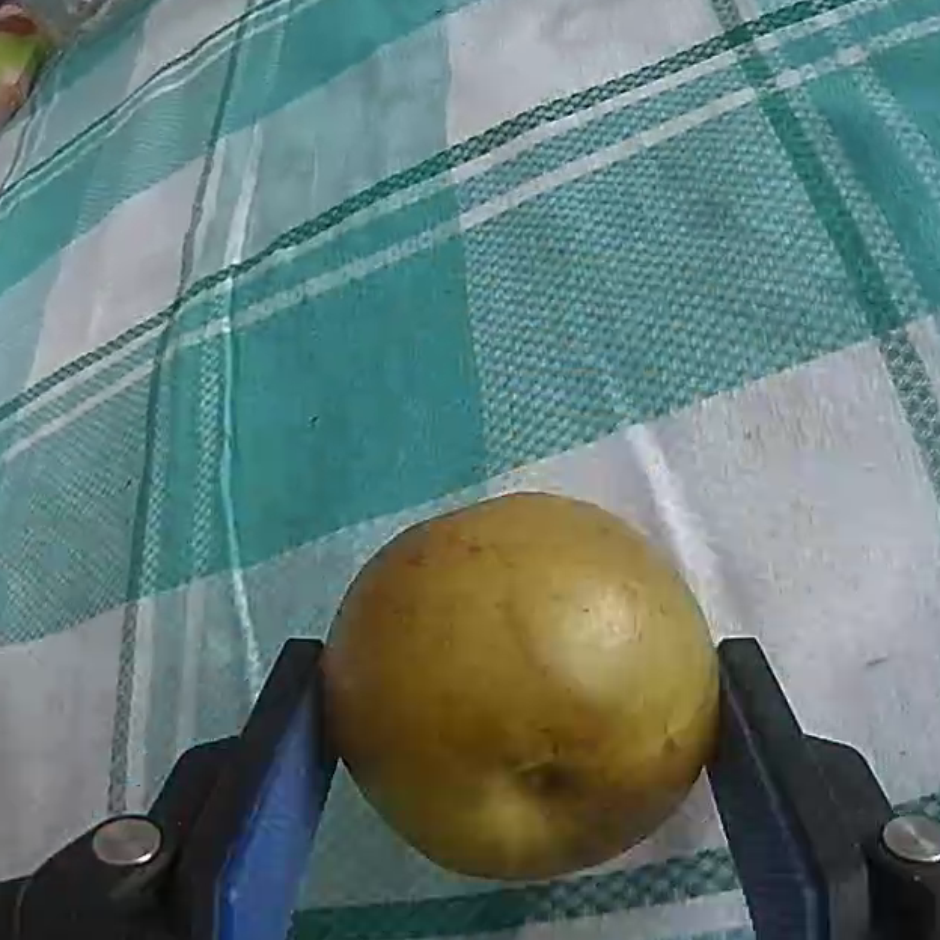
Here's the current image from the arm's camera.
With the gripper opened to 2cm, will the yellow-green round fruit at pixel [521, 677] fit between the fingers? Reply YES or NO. NO.
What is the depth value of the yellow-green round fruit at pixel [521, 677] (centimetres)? 9.4cm.
